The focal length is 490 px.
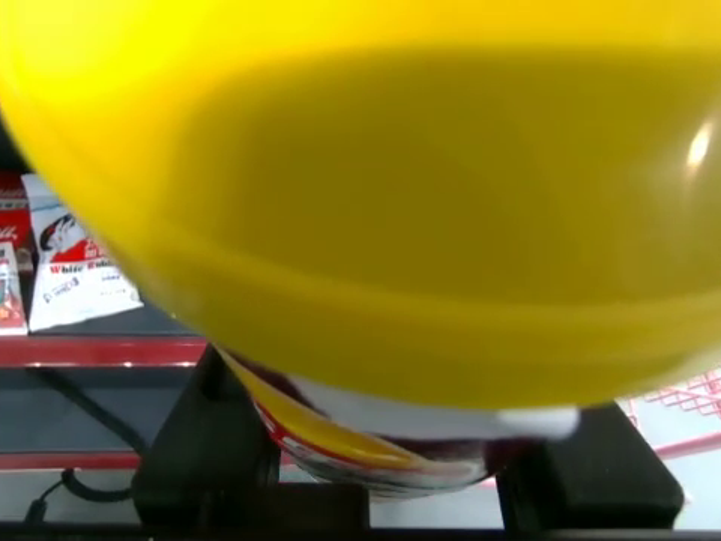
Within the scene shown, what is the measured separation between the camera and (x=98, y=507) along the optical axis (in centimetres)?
92.1

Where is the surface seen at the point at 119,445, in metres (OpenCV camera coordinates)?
(-0.461, 0.334, 0.913)

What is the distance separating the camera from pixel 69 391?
3.066 feet

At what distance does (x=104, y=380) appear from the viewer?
37.55 inches

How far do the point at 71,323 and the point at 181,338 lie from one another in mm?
139

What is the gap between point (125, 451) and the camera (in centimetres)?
90.9

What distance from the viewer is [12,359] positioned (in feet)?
1.984

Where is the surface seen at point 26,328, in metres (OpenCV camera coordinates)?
(-0.425, 0.074, 0.602)

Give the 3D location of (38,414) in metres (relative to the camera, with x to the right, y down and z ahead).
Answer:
(-0.623, 0.277, 0.916)

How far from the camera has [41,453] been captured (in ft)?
2.921

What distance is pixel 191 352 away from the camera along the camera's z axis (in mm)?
640

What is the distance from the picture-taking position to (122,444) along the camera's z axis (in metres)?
0.915

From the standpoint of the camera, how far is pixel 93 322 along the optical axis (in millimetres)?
617

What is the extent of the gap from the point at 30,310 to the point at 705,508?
1465 millimetres
